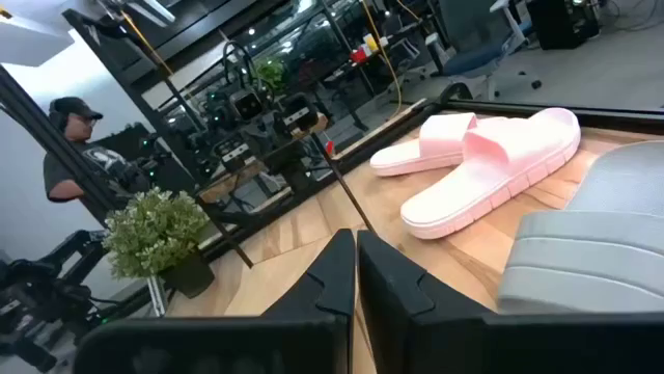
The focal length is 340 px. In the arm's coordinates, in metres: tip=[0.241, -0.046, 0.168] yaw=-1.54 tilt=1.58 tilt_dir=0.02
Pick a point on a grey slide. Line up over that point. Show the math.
Grey slide: pixel (584, 266)
Spot straight below the gripper: below the image
Gap right in the image: about 0.090 m
Gap up in the image: about 0.077 m
Image right, in the arm's axes = (cos(yaw), sin(yaw)) = (cos(-1.54), sin(-1.54)) = (0.031, -1.000)
Image up, in the arm's axes = (-sin(yaw), cos(yaw)) = (1.000, 0.031)
Move = gap right * image right + gap up * image up = 0.090 * (0.031, -1.000) + 0.077 * (1.000, 0.031) = (0.080, -0.088) m
Goal = tip + move = (0.241, -0.046) + (0.080, -0.088) = (0.321, -0.134) m
Distance to move = sqrt(0.080^2 + (-0.088)^2) = 0.119 m
Lined up before the move (within 0.02 m)? 0.119 >= 0.02, so no
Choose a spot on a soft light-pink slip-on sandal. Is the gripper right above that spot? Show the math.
Soft light-pink slip-on sandal: pixel (517, 150)
Spot straight below the gripper: below the image
Gap right in the image: about 0.147 m
Gap up in the image: about 0.265 m
Image right, in the arm's axes = (cos(yaw), sin(yaw)) = (cos(-1.54), sin(-1.54)) = (0.031, -1.000)
Image up, in the arm's axes = (-sin(yaw), cos(yaw)) = (1.000, 0.031)
Move = gap right * image right + gap up * image up = 0.147 * (0.031, -1.000) + 0.265 * (1.000, 0.031) = (0.270, -0.139) m
Goal = tip + move = (0.241, -0.046) + (0.270, -0.139) = (0.511, -0.185) m
Distance to move = sqrt(0.270^2 + (-0.139)^2) = 0.304 m
Lined up (within 0.02 m)? 0.304 >= 0.02, so no
